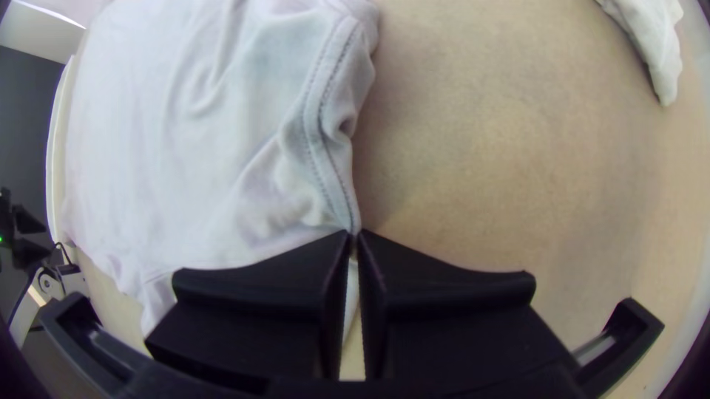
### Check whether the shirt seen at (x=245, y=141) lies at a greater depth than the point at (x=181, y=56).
No

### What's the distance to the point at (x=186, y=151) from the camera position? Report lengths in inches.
5.7 in

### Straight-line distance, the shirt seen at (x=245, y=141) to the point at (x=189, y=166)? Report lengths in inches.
2.1 in

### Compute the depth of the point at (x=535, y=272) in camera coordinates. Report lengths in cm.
9.6 cm

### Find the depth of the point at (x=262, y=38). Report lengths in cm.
12.0 cm

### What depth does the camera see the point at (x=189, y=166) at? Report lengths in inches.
5.6 in

